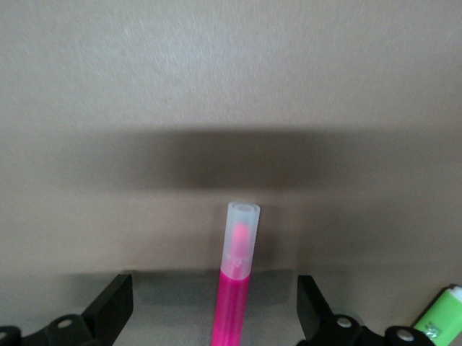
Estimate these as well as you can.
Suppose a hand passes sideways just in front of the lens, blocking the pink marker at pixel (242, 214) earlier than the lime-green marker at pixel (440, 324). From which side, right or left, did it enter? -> left
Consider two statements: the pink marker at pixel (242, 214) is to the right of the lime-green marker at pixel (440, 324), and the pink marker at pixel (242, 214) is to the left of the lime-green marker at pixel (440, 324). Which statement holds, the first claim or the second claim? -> the second claim
